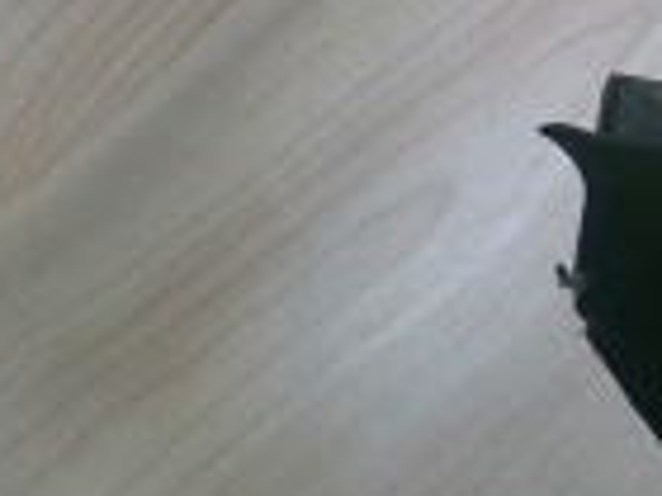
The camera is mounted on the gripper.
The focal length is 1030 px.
Operator: I want to know how far the spot at <200, 484> is from the spot at <224, 446>. Use centimeters.
Robot: 0.8
Operator: What depth would a depth sensor at the camera report for the spot at <224, 446>? Use centimeters.
Robot: 17.8
Operator: How far is the spot at <437, 148> from the spot at <314, 455>? Use centimeters.
Robot: 5.7
Operator: Could you estimate how far the spot at <508, 229> is from the camera? Use centimeters.
Robot: 18.6
